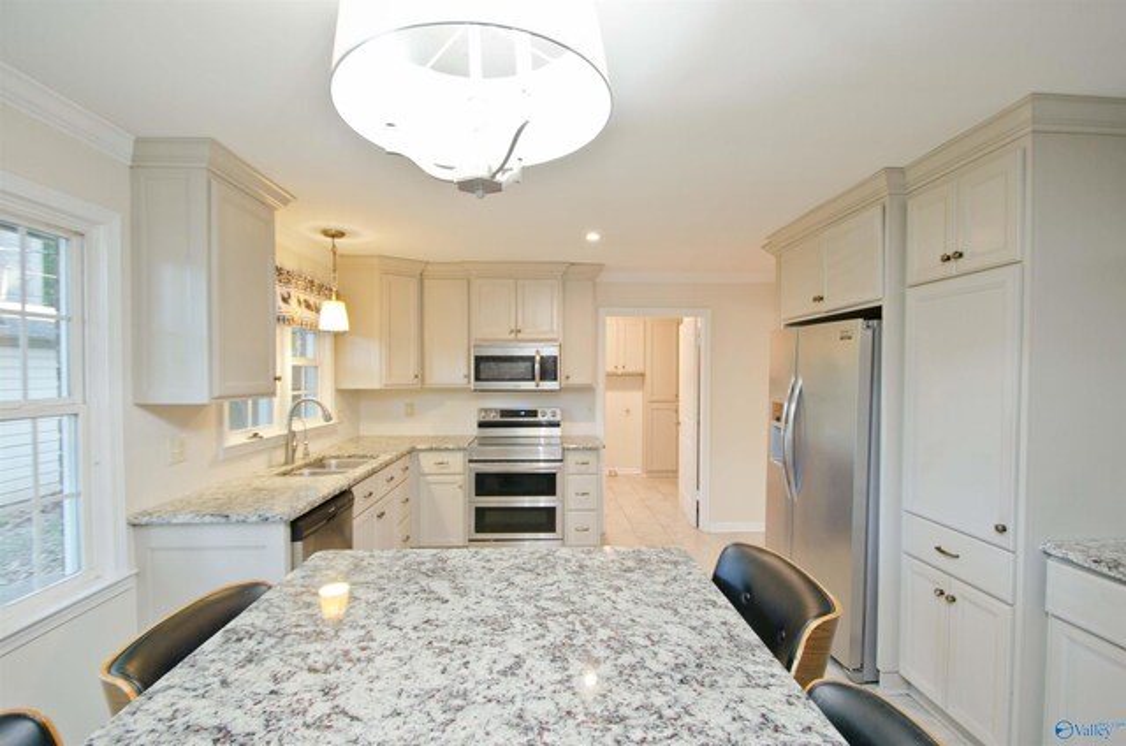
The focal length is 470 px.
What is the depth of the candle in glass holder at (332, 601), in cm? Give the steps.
Opposite edges: (334, 582), (334, 621)
Real size ≈ 9.7 cm
Apparent size = 621 - 582 = 39 px
Depth = focal length * real size / apparent size = 470 * 9.7 / 39 = 116.9 cm
